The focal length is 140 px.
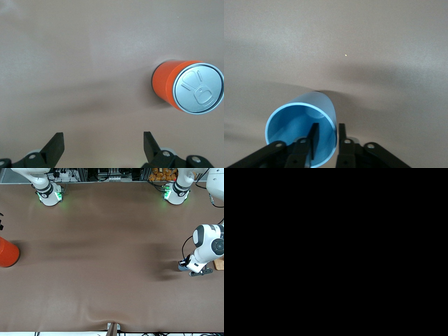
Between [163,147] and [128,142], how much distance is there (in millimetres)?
177

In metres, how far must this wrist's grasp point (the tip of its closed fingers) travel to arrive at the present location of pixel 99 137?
0.558

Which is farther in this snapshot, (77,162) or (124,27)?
(77,162)

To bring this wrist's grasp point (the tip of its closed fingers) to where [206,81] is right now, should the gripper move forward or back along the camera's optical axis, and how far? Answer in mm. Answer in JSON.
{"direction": "forward", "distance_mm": 257}

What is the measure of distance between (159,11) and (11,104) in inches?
31.75

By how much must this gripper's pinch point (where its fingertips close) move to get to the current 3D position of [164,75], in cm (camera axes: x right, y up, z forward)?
(20.1, 9.3, 33.4)

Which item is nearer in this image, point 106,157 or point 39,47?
point 39,47

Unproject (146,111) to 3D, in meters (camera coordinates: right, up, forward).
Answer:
(0.163, -0.131, 0.651)

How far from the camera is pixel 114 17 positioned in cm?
57.9

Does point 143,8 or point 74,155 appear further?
point 74,155

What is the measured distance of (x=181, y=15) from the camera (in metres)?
0.575

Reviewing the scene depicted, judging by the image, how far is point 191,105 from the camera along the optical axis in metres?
0.434

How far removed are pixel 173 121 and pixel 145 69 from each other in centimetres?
29.1

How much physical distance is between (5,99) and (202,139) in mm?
991

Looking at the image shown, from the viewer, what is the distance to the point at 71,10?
57.6 centimetres

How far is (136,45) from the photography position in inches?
23.54

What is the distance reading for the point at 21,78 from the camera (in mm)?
630

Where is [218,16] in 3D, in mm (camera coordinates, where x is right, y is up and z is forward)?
(452, 290, 574)

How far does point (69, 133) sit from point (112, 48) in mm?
465

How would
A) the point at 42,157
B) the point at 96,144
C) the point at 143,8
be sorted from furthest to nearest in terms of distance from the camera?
the point at 96,144
the point at 143,8
the point at 42,157

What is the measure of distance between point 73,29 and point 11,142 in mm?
645

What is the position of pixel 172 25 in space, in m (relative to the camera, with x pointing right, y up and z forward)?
(0.258, 0.257, 0.582)

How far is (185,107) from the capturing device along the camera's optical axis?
434mm

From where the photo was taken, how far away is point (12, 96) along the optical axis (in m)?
0.645

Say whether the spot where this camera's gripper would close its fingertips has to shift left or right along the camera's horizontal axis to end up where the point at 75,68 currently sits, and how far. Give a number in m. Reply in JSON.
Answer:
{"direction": "left", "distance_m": 0.159}

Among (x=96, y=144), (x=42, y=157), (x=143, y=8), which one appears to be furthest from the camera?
(x=96, y=144)

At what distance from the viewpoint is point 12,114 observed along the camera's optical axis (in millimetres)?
661
